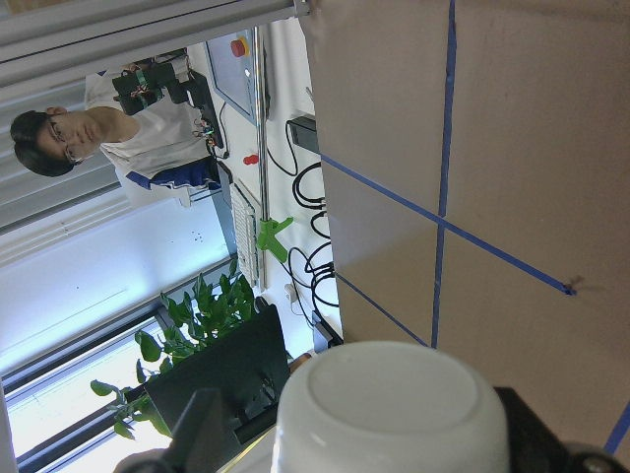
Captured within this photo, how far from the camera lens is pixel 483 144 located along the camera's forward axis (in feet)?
1.42

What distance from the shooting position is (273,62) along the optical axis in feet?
2.70

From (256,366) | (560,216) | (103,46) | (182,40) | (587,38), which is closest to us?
(587,38)

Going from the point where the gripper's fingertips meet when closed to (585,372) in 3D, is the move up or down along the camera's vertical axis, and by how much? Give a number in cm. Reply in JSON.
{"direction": "down", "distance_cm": 8.0}

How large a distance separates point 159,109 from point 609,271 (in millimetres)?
1368

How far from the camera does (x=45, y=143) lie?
126.8 cm

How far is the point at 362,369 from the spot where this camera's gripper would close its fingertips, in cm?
3.1

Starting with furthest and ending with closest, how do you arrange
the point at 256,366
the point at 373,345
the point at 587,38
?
1. the point at 256,366
2. the point at 587,38
3. the point at 373,345

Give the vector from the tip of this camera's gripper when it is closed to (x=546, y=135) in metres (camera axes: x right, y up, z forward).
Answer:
(0.178, 0.141, 0.217)

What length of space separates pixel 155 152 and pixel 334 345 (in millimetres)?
859

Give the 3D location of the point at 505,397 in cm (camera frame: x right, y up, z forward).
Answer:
(5.5, -4.7, 13.3)

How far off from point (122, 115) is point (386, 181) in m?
1.10

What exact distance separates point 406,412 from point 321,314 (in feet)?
3.36

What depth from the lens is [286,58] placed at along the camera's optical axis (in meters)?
0.78

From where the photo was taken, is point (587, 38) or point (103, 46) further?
point (103, 46)

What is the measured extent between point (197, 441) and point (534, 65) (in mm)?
366

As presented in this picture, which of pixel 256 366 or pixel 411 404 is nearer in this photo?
pixel 411 404

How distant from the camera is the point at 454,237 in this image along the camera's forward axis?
0.53 m

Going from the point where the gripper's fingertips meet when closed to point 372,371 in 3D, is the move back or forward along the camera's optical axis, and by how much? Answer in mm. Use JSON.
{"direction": "back", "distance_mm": 27}

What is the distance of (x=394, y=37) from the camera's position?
467 millimetres

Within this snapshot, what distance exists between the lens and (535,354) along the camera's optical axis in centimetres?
50.6

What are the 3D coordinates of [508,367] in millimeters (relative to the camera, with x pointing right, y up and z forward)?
(232, -158, 554)

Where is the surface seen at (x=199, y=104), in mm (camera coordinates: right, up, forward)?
(-303, 338, 1177)

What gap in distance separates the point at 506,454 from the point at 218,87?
1.03m

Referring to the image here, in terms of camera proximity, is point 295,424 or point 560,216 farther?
point 560,216

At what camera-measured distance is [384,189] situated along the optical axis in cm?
59.8

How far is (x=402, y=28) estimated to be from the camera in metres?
0.45
